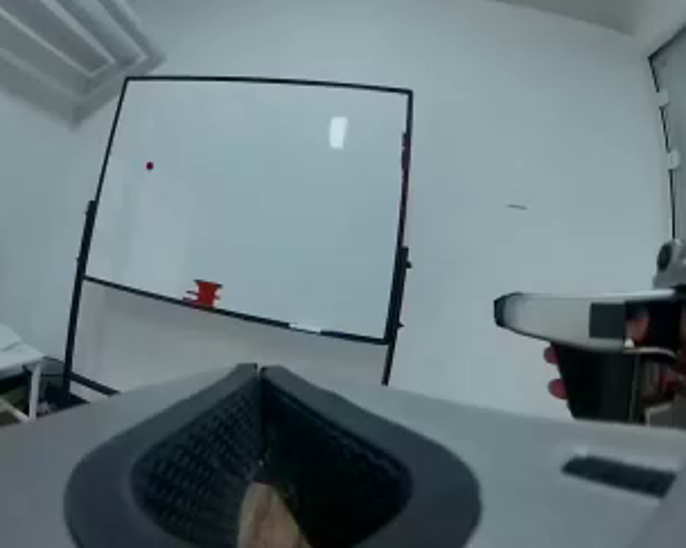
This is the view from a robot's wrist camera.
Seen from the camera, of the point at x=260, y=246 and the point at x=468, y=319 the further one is the point at x=468, y=319.
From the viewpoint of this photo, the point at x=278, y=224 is 117 centimetres away.
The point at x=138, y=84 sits 112 centimetres from the camera.
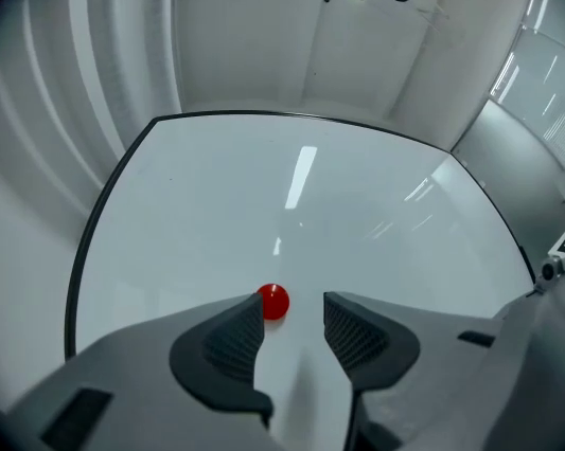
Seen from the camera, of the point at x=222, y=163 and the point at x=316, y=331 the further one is the point at x=222, y=163.
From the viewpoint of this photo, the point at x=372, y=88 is 158 centimetres away.
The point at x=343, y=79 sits 151 centimetres from the camera.
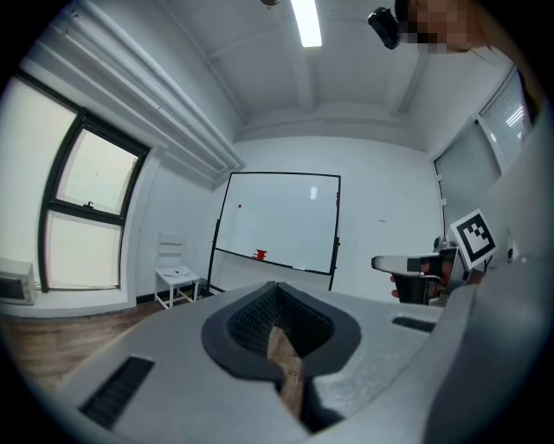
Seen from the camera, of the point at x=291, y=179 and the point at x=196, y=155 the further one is the point at x=196, y=155.
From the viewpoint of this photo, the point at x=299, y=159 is 165 centimetres away.
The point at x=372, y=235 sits 124 centimetres from the camera.
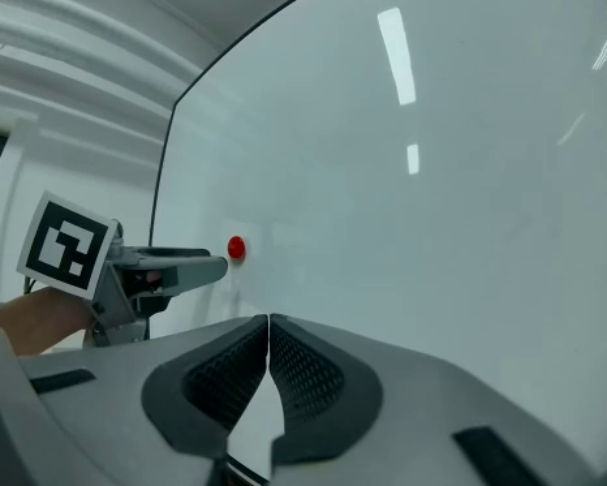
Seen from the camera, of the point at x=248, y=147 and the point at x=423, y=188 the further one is the point at x=248, y=147.
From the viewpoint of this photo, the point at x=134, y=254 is 13 centimetres away.
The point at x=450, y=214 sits 14 centimetres from the camera.
